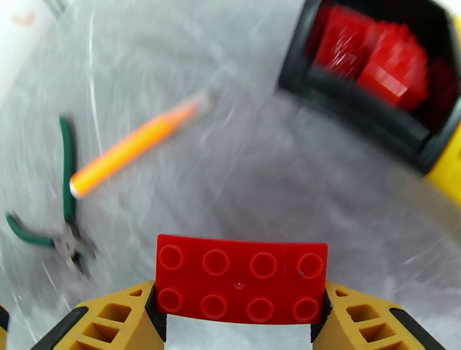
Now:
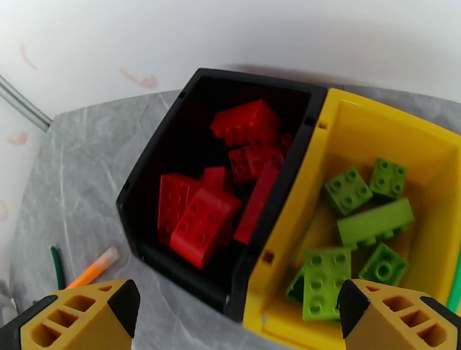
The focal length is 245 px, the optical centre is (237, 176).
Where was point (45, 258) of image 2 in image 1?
[42, 140]
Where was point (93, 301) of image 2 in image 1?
on the gripper
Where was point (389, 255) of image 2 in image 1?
out of view
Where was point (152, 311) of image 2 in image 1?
[276, 186]
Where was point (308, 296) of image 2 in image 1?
out of view
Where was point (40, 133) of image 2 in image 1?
[51, 17]
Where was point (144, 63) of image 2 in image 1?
out of view
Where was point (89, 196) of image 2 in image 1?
[148, 45]
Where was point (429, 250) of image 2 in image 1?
out of view
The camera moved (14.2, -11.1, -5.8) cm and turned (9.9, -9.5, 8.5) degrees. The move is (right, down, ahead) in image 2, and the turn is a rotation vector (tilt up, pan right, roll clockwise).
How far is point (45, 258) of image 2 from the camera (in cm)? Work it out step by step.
In image 1: (42, 140)
Lens distortion: too large to triangulate
Depth by eye ≈ 28.6 cm
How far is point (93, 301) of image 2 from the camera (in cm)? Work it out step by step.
In image 1: it moves with the camera, so can't triangulate
Depth by eye ≈ 6.6 cm
